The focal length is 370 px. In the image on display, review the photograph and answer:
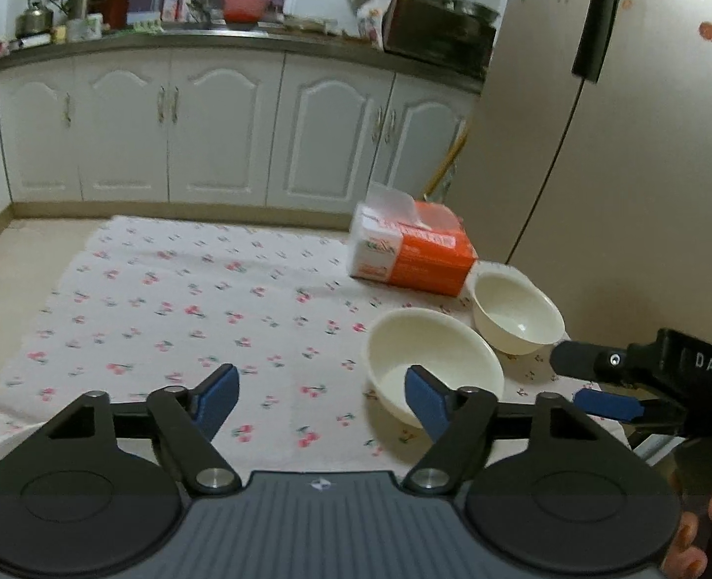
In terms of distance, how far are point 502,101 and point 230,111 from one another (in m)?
0.814

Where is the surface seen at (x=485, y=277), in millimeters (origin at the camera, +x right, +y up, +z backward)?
(130, 11, -351)

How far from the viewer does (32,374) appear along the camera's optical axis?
174 mm

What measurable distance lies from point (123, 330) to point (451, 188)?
94.1 centimetres

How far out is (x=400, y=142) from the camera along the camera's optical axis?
1229mm

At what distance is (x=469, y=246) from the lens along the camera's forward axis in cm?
35.1

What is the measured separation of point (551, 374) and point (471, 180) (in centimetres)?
70.4

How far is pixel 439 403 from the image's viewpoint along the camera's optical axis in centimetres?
10.6

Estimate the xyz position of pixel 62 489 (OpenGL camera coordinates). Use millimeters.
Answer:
(-52, -37, -42)

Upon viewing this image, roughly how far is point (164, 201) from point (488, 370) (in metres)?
1.263

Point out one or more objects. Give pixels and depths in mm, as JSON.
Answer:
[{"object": "cherry-print tablecloth", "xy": [187, 316], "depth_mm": 264}, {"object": "beige fridge", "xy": [616, 168], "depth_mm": 467}]

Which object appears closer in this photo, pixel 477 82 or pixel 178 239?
pixel 178 239

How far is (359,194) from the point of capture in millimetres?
1333

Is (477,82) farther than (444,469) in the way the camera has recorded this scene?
Yes

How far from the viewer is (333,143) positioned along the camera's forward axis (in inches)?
46.65

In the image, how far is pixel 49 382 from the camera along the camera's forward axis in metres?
0.176

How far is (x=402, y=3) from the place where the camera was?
38.95 inches

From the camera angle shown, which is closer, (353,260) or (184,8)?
(353,260)
